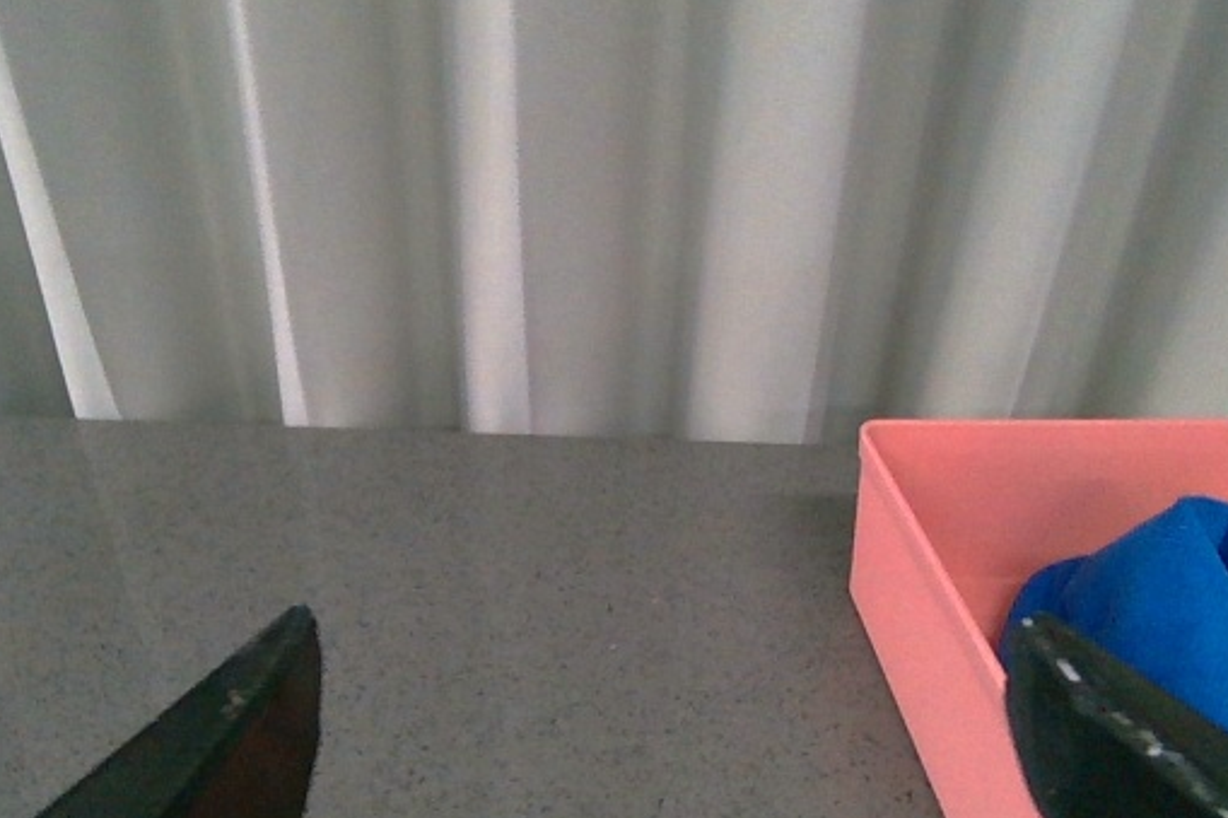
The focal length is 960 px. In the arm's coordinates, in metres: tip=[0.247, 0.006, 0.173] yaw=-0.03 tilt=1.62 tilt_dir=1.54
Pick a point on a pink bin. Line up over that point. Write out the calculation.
Pink bin: pixel (944, 630)
Going straight down, the gripper lands: below the picture
Error right in the picture ≈ 0.144 m
Error up in the picture ≈ 0.235 m
Picture right, in the arm's axes = (cos(yaw), sin(yaw)) = (cos(-0.03), sin(-0.03)) = (1.000, -0.030)
Picture up, in the arm's axes = (-sin(yaw), cos(yaw)) = (0.030, 1.000)
Move = error right × picture right + error up × picture up = 0.144 × (1.000, -0.030) + 0.235 × (0.030, 1.000) = (0.151, 0.231) m
Target = tip + move = (0.247, 0.006) + (0.151, 0.231) = (0.398, 0.237) m
Length of the move = √(0.151² + 0.231²) = 0.276 m
Lined up to begin with (within 0.02 m)? 0.276 ≥ 0.02, so no
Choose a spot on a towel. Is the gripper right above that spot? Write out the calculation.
Towel: pixel (1197, 614)
Going straight down, the gripper lands: below the picture
Error right in the picture ≈ 0.254 m
Error up in the picture ≈ 0.244 m
Picture right, in the arm's axes = (cos(yaw), sin(yaw)) = (cos(-0.03), sin(-0.03)) = (1.000, -0.030)
Picture up, in the arm's axes = (-sin(yaw), cos(yaw)) = (0.030, 1.000)
Move = error right × picture right + error up × picture up = 0.254 × (1.000, -0.030) + 0.244 × (0.030, 1.000) = (0.261, 0.236) m
Target = tip + move = (0.247, 0.006) + (0.261, 0.236) = (0.508, 0.242) m
Length of the move = √(0.261² + 0.236²) = 0.352 m
Lined up (within 0.02 m)? 0.352 ≥ 0.02, so no
